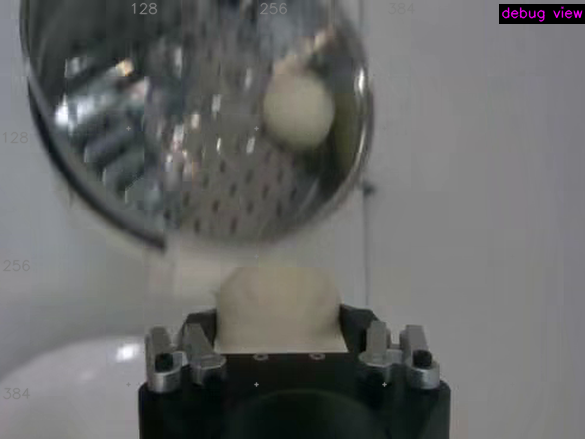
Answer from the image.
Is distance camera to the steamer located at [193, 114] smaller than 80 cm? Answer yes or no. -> yes
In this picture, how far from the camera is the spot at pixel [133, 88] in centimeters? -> roughly 34.2 cm
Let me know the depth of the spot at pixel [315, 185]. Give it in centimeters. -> roughly 40.2 cm
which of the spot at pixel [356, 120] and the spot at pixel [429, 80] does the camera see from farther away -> the spot at pixel [429, 80]
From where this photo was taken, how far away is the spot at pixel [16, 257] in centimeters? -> roughly 39.1 cm
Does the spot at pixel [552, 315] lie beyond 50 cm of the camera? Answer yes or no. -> yes
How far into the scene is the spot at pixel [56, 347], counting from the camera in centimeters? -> roughly 39.4 cm
